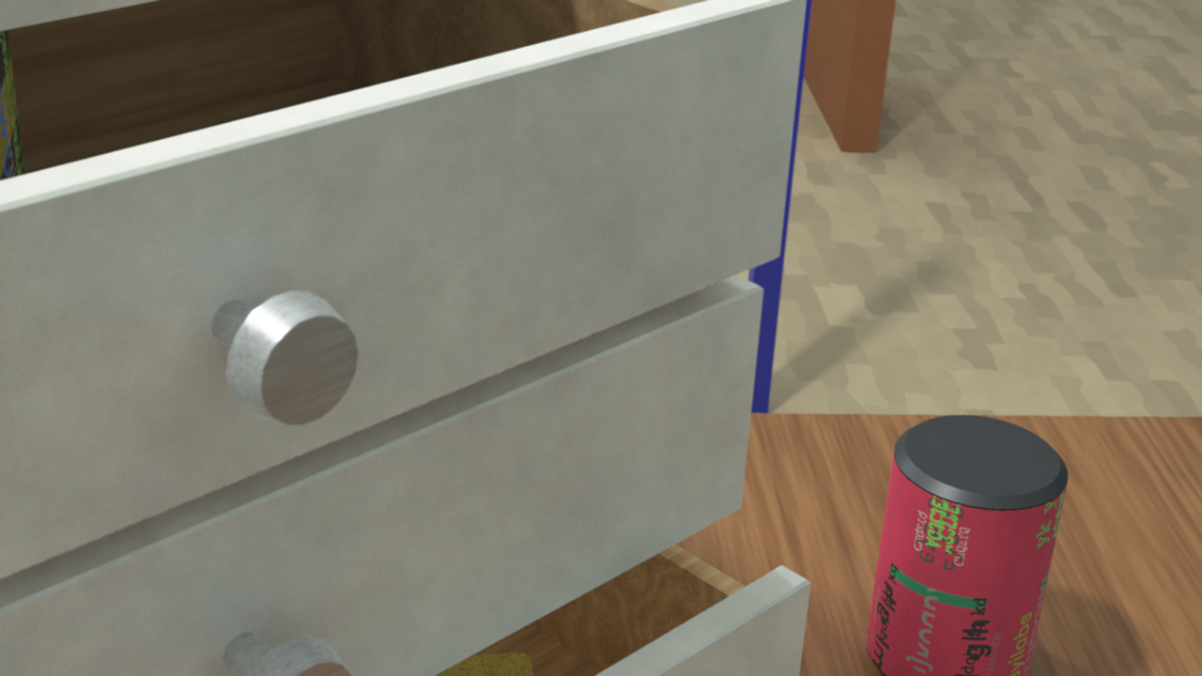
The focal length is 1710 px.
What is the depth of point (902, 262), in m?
2.742
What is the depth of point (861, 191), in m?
3.000
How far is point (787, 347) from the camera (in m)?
2.462
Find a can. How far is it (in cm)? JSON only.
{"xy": [964, 548], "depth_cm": 71.4}
